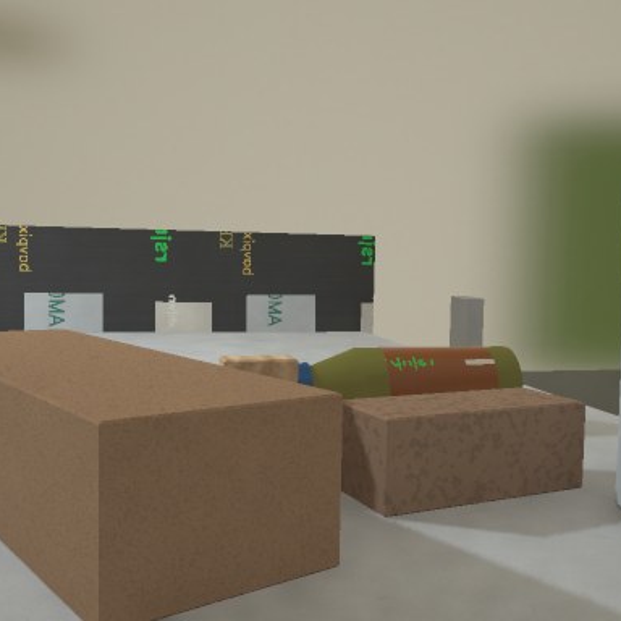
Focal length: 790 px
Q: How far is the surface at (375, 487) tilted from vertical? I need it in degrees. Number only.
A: 0
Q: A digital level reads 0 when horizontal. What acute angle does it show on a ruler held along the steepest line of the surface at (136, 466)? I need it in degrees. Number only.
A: 90
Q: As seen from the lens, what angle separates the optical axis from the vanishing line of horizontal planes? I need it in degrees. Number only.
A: 4
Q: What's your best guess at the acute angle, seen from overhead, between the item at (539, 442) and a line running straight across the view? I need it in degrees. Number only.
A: 25
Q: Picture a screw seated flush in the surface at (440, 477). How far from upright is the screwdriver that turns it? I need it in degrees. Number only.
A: 90
